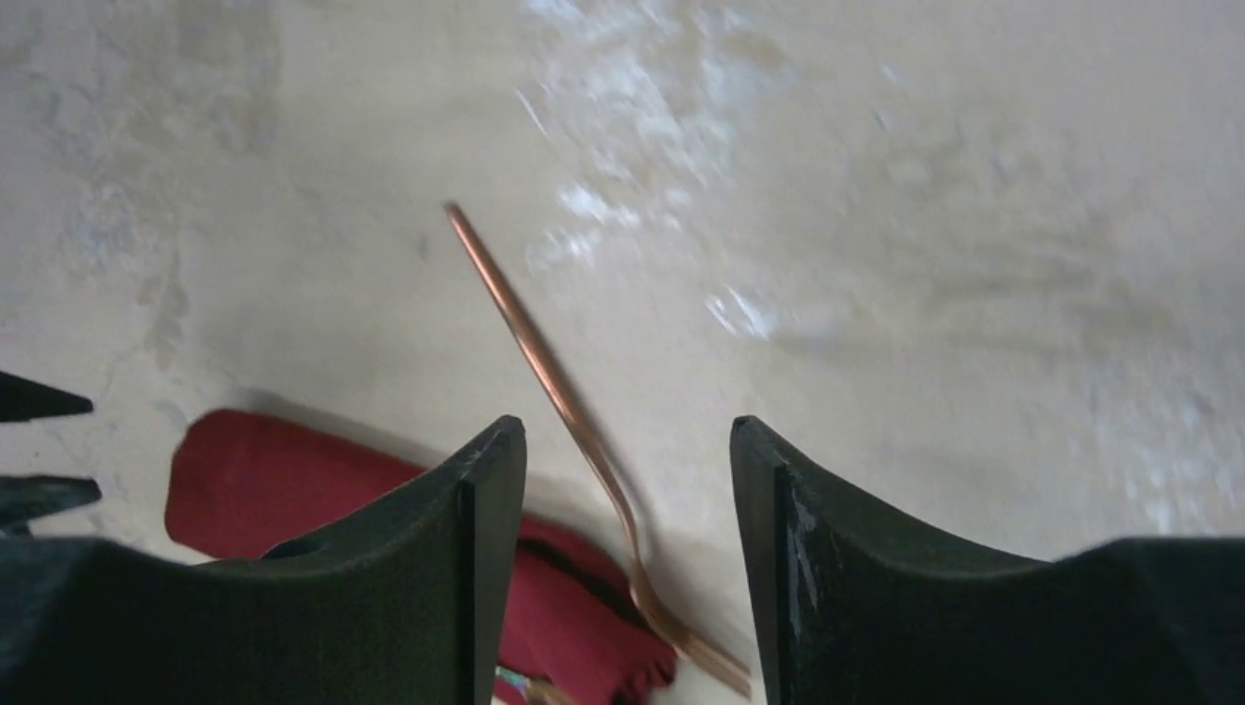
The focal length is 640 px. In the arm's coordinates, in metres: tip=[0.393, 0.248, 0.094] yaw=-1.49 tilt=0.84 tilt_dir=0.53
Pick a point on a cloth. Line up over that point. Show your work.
Cloth: pixel (270, 478)
Going straight down, the gripper lands at: (731, 374)
Gap right in the image ≈ -0.213 m
Gap up in the image ≈ -0.060 m
Image right, in the arm's axes = (cos(yaw), sin(yaw)) = (cos(-1.49), sin(-1.49)) = (0.081, -0.997)
Image up, in the arm's axes = (-sin(yaw), cos(yaw)) = (0.997, 0.081)
Move = gap right · image right + gap up · image up = -0.213 · (0.081, -0.997) + (-0.060) · (0.997, 0.081) = (-0.077, 0.208) m
Goal = tip + move = (0.393, 0.248) + (-0.077, 0.208) = (0.316, 0.456) m
Length of the move = √((-0.077)² + 0.208²) = 0.222 m
Lined up before the move (within 0.02 m)? 0.222 ≥ 0.02, so no
